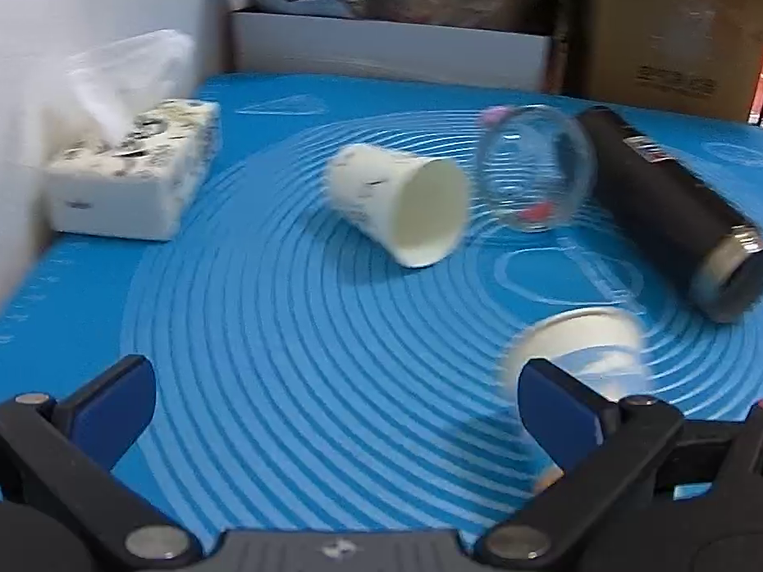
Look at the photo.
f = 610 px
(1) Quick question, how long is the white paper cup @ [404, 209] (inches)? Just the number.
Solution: 3.8
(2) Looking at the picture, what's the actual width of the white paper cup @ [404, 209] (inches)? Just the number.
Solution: 2.4
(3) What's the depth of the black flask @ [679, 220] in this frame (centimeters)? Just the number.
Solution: 34.2
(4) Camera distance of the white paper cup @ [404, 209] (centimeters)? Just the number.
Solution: 36.3
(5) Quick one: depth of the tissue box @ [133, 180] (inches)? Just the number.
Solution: 14.8
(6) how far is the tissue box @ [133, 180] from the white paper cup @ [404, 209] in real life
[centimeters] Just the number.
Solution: 17.1
